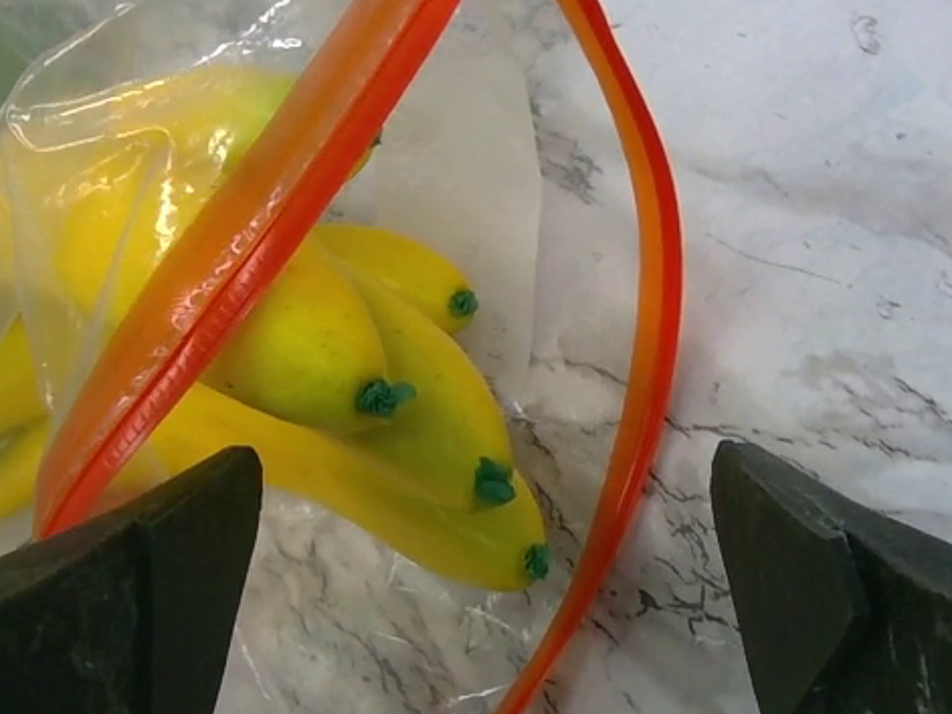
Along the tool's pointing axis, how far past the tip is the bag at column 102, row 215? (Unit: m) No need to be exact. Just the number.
0.04

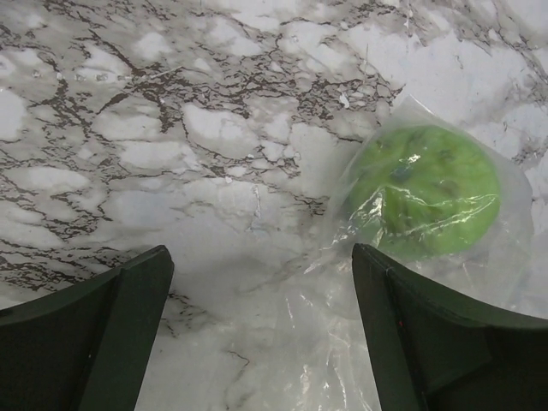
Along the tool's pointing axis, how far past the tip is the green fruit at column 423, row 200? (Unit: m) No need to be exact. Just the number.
0.02

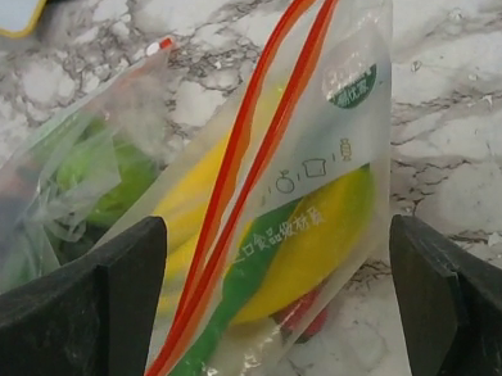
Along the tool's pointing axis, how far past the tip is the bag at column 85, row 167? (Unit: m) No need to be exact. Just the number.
0.15

